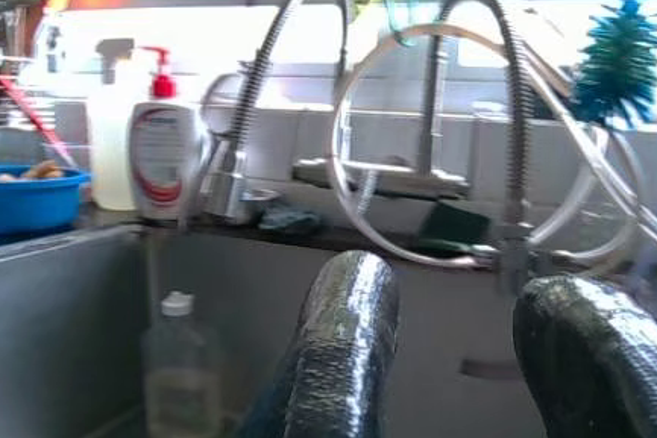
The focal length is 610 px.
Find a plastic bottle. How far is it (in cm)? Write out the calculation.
Pixel: (182, 384)
Endpoints: (146, 370), (218, 367)
Size in pixels = √((218 - 146)² + (370 - 367)²) = 72 px
Actual size ≈ 7.4 cm
Depth = focal length · actual size / size in pixels = 610 · 7.4 / 72 = 62.7 cm
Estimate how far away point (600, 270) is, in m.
0.444
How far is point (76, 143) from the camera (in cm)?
75.3
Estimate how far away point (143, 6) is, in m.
0.725
